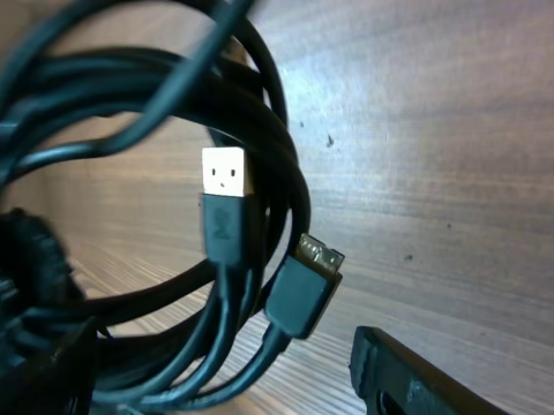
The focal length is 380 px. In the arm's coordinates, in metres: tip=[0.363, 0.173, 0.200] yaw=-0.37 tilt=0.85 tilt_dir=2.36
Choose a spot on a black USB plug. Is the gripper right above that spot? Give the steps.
Black USB plug: at (309, 277)
Where the gripper would land: (283, 319)
Gap right in the picture ≈ 0.008 m
Gap up in the picture ≈ 0.014 m
Picture right, in the arm's axes = (cos(yaw), sin(yaw)) = (cos(-0.37), sin(-0.37)) = (0.932, -0.362)
Picture up, in the arm's axes = (-sin(yaw), cos(yaw)) = (0.362, 0.932)
Move = gap right * picture right + gap up * picture up = 0.008 * (0.932, -0.362) + 0.014 * (0.362, 0.932) = (0.013, 0.010) m
Target = tip + move = (0.363, 0.173) + (0.013, 0.010) = (0.376, 0.183) m
Length of the move = sqrt(0.013^2 + 0.010^2) = 0.016 m
Lined up (within 0.02 m)? 0.016 < 0.02, so yes
